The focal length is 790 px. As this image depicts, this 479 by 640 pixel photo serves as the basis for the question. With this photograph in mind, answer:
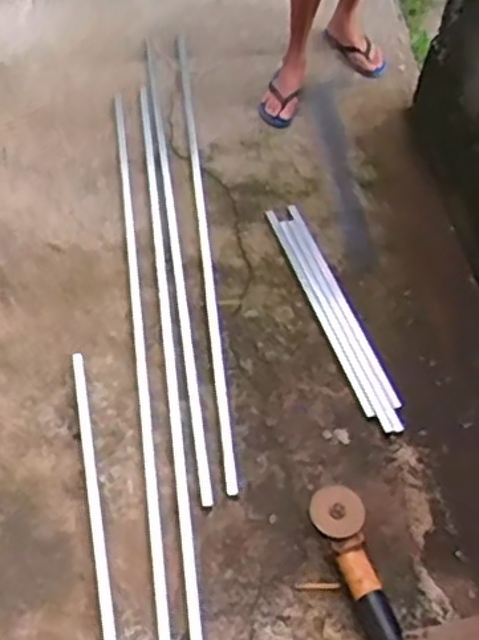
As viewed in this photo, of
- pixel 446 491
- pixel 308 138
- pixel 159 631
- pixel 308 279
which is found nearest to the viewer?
pixel 159 631

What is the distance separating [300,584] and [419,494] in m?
0.29

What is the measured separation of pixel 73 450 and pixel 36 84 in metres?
1.12

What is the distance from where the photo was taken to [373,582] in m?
1.39

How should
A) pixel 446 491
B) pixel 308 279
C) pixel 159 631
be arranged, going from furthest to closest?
pixel 308 279 → pixel 446 491 → pixel 159 631

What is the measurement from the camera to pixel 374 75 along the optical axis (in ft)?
7.30

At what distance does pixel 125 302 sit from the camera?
178.2 centimetres

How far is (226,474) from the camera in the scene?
1.56 meters

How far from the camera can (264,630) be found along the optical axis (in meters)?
1.40

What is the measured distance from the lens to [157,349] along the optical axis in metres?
1.71

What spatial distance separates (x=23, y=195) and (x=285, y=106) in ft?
2.40

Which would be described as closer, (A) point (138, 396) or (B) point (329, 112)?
(A) point (138, 396)

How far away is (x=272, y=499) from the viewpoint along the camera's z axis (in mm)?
1536

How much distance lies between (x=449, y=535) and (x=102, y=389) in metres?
0.75

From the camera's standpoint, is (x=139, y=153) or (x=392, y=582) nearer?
(x=392, y=582)

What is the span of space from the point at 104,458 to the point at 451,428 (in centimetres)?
70.4

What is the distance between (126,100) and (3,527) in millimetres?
1205

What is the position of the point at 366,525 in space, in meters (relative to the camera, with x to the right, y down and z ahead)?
(0.236, 0.379, 1.469)

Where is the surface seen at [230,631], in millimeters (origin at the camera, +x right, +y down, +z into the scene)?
(-16, 540, 1391)

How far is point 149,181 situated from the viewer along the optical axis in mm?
1986

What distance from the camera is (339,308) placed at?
1773 millimetres

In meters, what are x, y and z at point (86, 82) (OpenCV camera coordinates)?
(-0.433, -0.672, 2.204)

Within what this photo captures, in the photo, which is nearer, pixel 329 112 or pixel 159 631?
pixel 159 631
